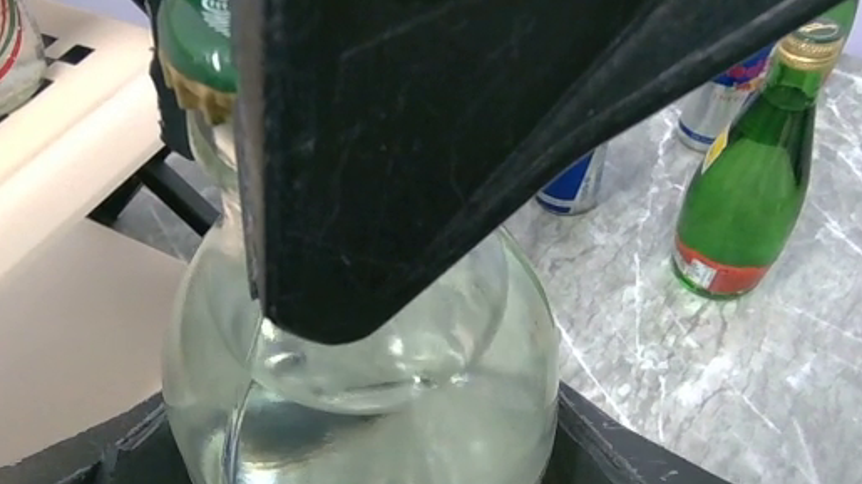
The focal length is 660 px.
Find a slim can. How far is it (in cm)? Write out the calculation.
Location: (573, 193)
Edges: (551, 212), (603, 167)
Size in pixels = √((603 - 551)² + (212 - 167)²) = 69 px
Physical size ≈ 5.1 cm
Distance = focal length · physical size / size in pixels = 660 · 5.1 / 69 = 48.8 cm
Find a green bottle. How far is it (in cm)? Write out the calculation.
Location: (743, 196)
Edges: (722, 136), (807, 176)
Size in pixels = √((807 - 722)² + (176 - 136)²) = 94 px
Physical size ≈ 5.2 cm
Distance = focal length · physical size / size in pixels = 660 · 5.2 / 94 = 36.5 cm
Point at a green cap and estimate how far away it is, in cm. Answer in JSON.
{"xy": [194, 25], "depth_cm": 5.6}
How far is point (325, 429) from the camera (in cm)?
9.1
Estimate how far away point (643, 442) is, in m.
0.101
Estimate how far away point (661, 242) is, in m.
0.490
